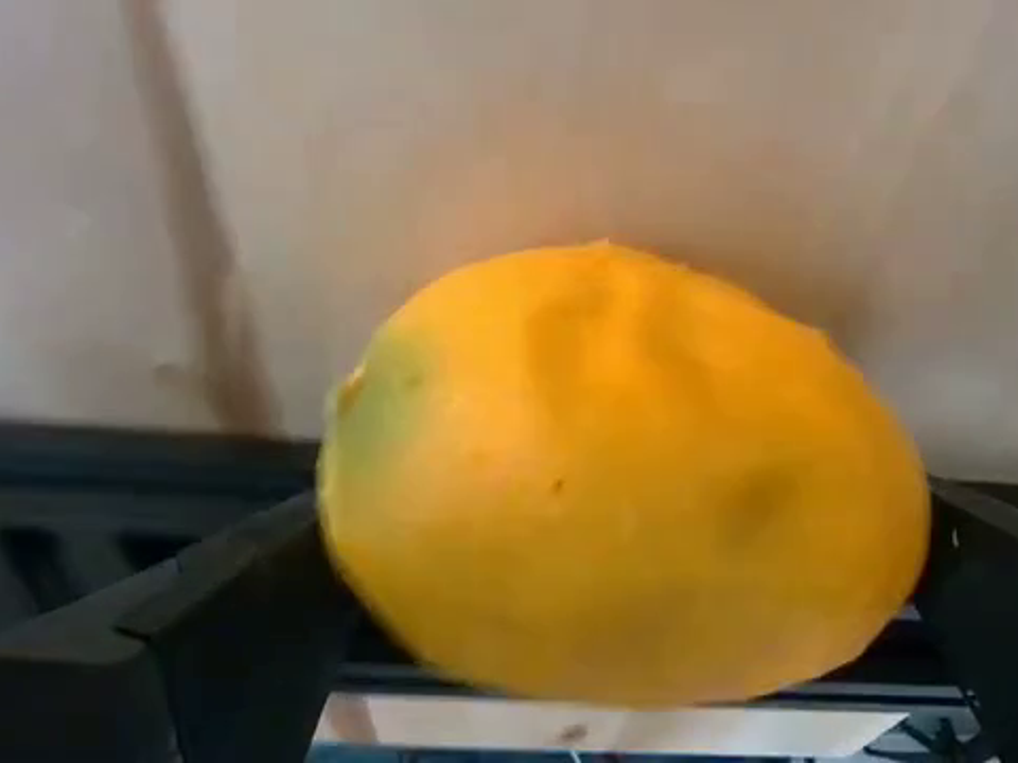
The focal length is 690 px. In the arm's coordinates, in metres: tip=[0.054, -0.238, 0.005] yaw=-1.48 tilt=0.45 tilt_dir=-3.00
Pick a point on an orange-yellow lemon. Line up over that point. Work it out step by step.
Orange-yellow lemon: pixel (618, 477)
Spot straight below the gripper: (642, 507)
Gap right in the picture ~ -0.007 m
Gap up in the picture ~ 0.034 m
Picture right, in the arm's axes = (cos(yaw), sin(yaw)) = (cos(-1.48), sin(-1.48)) = (0.091, -0.996)
Picture up, in the arm's axes = (-sin(yaw), cos(yaw)) = (0.996, 0.091)
Move = gap right * picture right + gap up * picture up = -0.007 * (0.091, -0.996) + 0.034 * (0.996, 0.091) = (0.033, 0.010) m
New position = tip + move = (0.054, -0.238) + (0.033, 0.010) = (0.087, -0.228) m
Distance to move = sqrt(0.033**2 + 0.010**2) = 0.034 m
Lined up before moving (within 0.02 m)? 0.034 >= 0.02, so no
